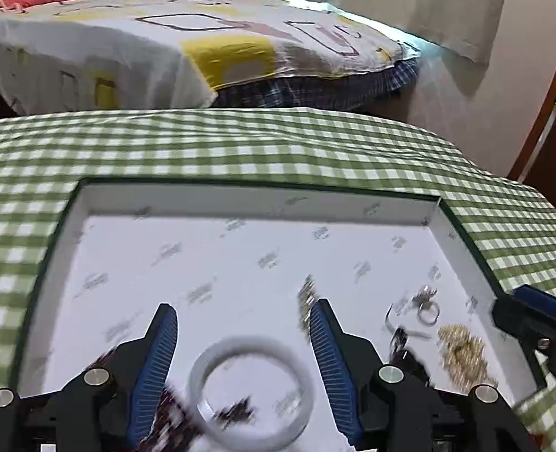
- Compare the point at x=332, y=251 with the point at x=111, y=76: which one is closer to the camera?
- the point at x=332, y=251
- the camera and the point at x=361, y=102 less than 3 m apart? Write 1 for yes and 0 for no.
- 1
- Can you see whether the point at x=378, y=305 or the point at x=241, y=113 is farther from the camera?
- the point at x=241, y=113
- Please compute the straight-line distance between the point at x=111, y=76 and the point at x=378, y=305.
- 0.621 m
- Give the depth of the point at x=267, y=69 relative to the camera.
- 0.612 m
